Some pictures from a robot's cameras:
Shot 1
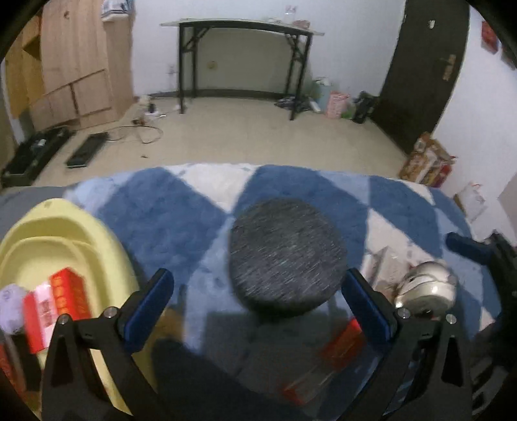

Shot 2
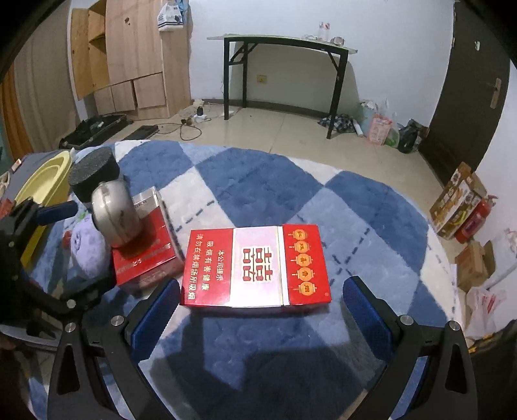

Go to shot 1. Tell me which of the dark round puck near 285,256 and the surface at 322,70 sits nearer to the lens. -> The dark round puck near 285,256
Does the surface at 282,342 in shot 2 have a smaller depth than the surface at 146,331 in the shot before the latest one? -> No
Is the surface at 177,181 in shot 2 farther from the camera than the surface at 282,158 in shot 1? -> No
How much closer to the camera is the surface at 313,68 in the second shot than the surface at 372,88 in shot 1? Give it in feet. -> 0.6 ft
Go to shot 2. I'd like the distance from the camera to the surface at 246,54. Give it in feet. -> About 4.0 ft
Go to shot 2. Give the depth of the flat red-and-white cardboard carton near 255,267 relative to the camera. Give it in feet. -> About 0.4 ft
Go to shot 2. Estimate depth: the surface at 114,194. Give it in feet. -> About 0.4 ft
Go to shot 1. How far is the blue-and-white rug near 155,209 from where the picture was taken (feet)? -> About 0.5 ft
